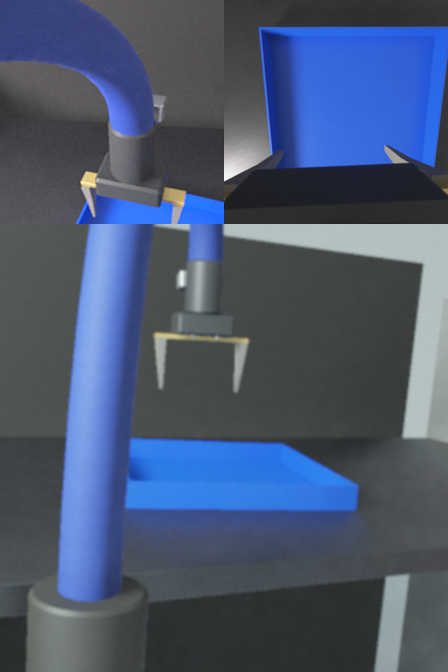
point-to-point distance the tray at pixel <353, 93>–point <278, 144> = 180 mm
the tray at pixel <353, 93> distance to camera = 273 mm
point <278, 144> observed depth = 285 mm
